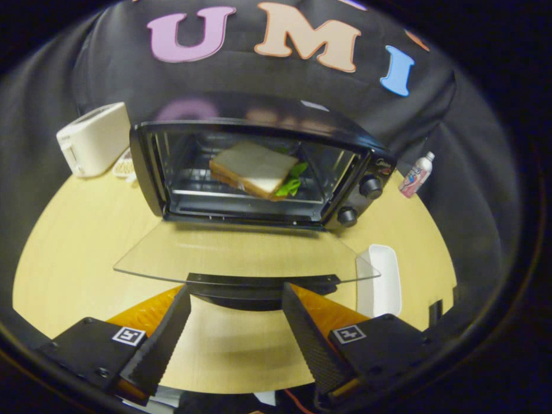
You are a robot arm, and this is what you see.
Say which is more distant from the camera: pixel (154, 311) or the black toaster oven @ (361, 165). Use a full sentence.
Answer:
Ranking pixel (154, 311) and the black toaster oven @ (361, 165) by depth, the farther comes out as the black toaster oven @ (361, 165).
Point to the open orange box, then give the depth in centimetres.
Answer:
I can't see the open orange box here.
Work out whether pixel (288, 192) or pixel (398, 150) is the more distant one. Use a full sentence.
Answer:
Ranking pixel (288, 192) and pixel (398, 150) by depth, the farther comes out as pixel (398, 150).
Where in the image can you see the white rectangular tray?
Answer:
(381, 277)
What distance is there between pixel (222, 221) and pixel (227, 168)? Roughly is fine. Use a full sentence.
Answer:
A string stretched from pixel (222, 221) to pixel (227, 168) would measure 9 cm.
Point to a white pop-up toaster, then give the depth in centimetres.
Answer:
(95, 138), 26 cm
